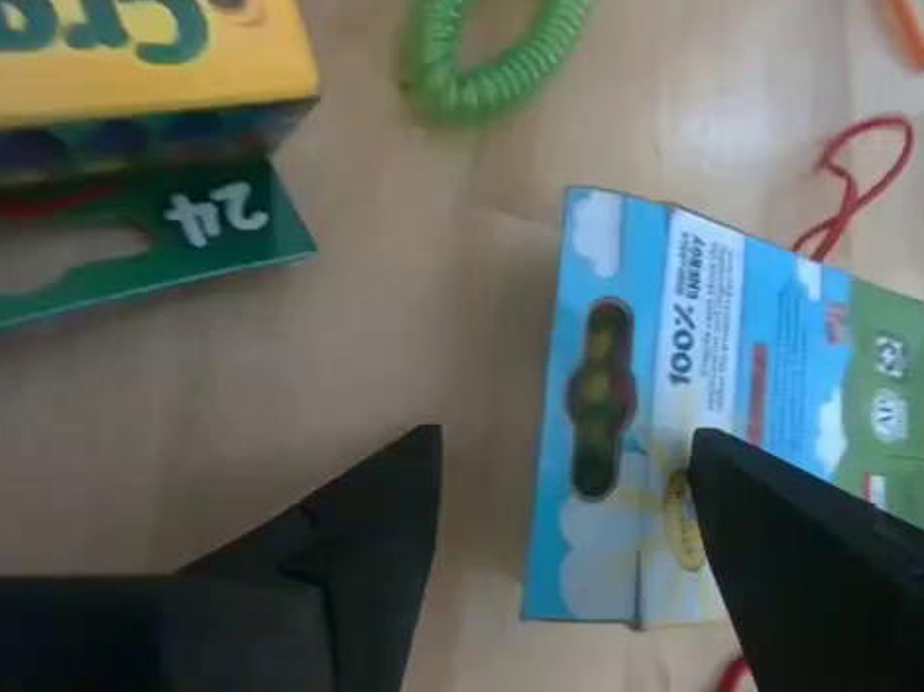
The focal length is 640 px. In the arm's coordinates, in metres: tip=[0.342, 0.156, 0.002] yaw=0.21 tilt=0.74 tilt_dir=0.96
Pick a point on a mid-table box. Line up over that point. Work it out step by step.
Mid-table box: pixel (722, 405)
Going straight down, the gripper lands at: (582, 449)
Error right in the picture ≈ 0.025 m
Error up in the picture ≈ 0.008 m
Picture right, in the arm's axes = (cos(yaw), sin(yaw)) = (cos(0.21), sin(0.21)) = (0.978, 0.208)
Picture up, in the arm's axes = (-sin(yaw), cos(yaw)) = (-0.208, 0.978)
Move = error right × picture right + error up × picture up = 0.025 × (0.978, 0.208) + 0.008 × (-0.208, 0.978) = (0.023, 0.013) m
Target = tip + move = (0.342, 0.156) + (0.023, 0.013) = (0.365, 0.169) m
Length of the move = √(0.023² + 0.013²) = 0.026 m
Lined up to begin with (within 0.02 m)? 0.026 ≥ 0.02, so no
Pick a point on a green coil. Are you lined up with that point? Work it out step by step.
Green coil: pixel (496, 34)
Going straight down, the gripper lands at: (582, 449)
Error right in the picture ≈ -0.008 m
Error up in the picture ≈ 0.081 m
Picture right, in the arm's axes = (cos(yaw), sin(yaw)) = (cos(0.21), sin(0.21)) = (0.978, 0.208)
Picture up, in the arm's axes = (-sin(yaw), cos(yaw)) = (-0.208, 0.978)
Move = error right × picture right + error up × picture up = -0.008 × (0.978, 0.208) + 0.081 × (-0.208, 0.978) = (-0.025, 0.078) m
Target = tip + move = (0.342, 0.156) + (-0.025, 0.078) = (0.317, 0.234) m
Length of the move = √((-0.025)² + 0.078²) = 0.082 m
Lined up (within 0.02 m)? 0.082 ≥ 0.02, so no
